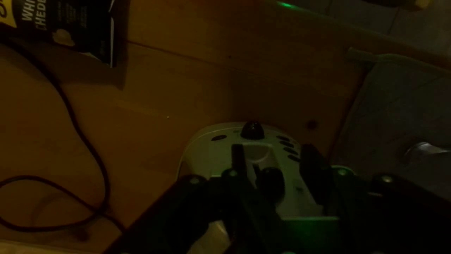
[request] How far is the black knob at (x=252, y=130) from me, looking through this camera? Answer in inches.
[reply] About 11.1in from the camera.
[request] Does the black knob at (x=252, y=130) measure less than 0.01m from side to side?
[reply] no
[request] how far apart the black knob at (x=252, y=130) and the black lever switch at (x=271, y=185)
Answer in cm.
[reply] I get 9.0cm.
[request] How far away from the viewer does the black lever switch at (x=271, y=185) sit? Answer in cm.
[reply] 20.3cm, roughly.
